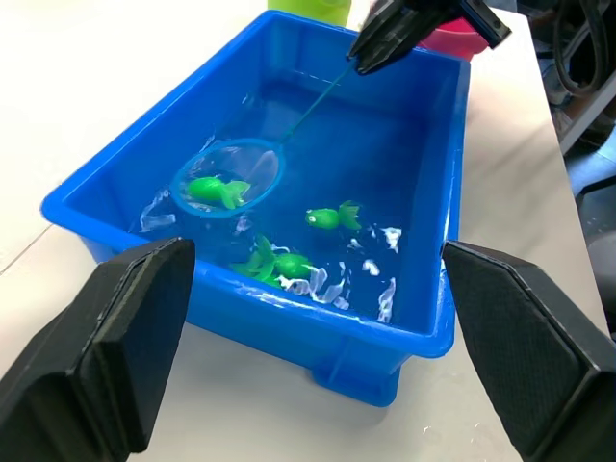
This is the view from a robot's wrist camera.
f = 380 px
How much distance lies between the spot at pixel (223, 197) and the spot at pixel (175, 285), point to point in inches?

About 6.0 inches

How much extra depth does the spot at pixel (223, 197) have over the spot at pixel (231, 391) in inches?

About 1.5 inches

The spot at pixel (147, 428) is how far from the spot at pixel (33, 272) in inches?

About 8.0 inches

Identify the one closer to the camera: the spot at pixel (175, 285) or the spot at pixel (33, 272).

The spot at pixel (175, 285)

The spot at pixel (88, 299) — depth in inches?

About 2.5 inches

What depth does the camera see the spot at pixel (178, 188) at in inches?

About 9.2 inches

